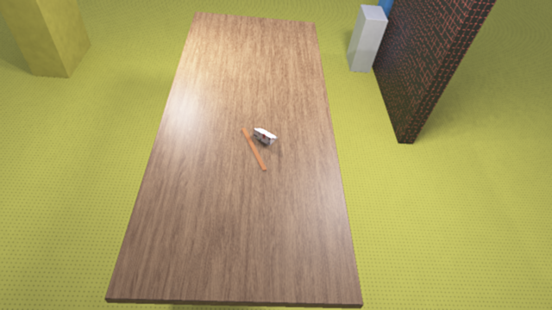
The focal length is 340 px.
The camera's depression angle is 48°.
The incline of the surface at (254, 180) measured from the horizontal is 0°.
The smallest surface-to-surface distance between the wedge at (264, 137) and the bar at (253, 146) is 1.3 cm.
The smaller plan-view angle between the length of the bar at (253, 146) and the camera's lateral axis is 66°.
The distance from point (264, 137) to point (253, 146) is 4.8 cm.
